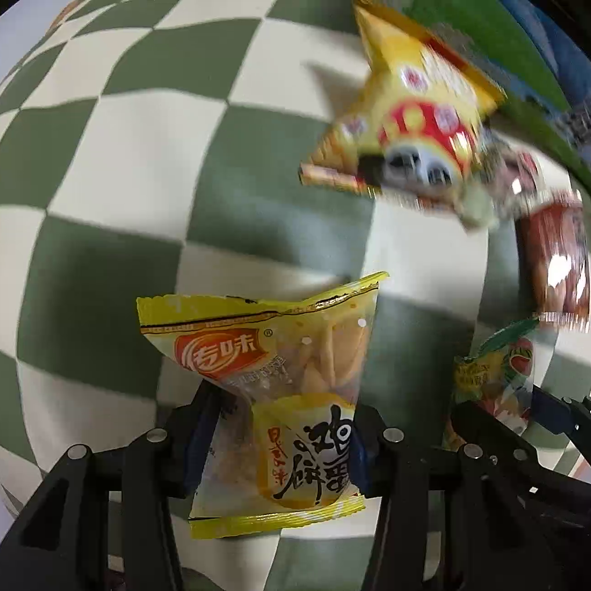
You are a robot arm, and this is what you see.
Suppose the checkered cloth at (140, 150) and a cup placed at the exact middle of the image trade positions. Which way does the checkered cloth at (140, 150) travel, left or right? right
To keep a napkin apart from the checkered cloth at (140, 150), which side of the photo, right or left, should it be placed on? right
